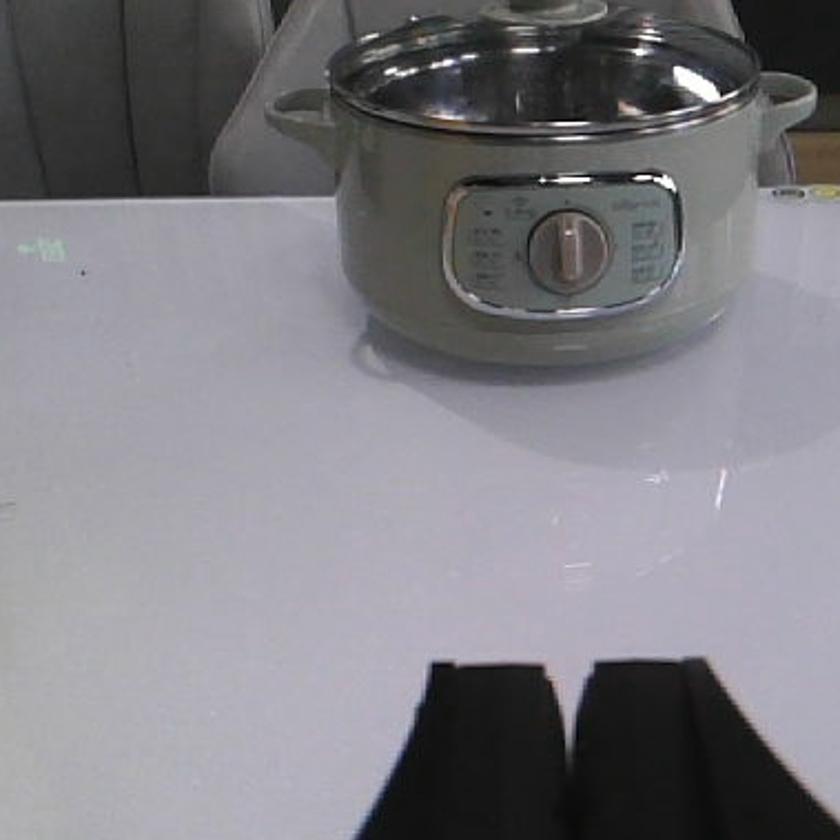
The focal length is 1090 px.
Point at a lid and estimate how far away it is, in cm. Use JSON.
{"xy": [552, 63], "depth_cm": 59.7}
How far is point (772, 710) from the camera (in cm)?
39.1
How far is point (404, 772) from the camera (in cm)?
10.0
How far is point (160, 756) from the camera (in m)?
0.39
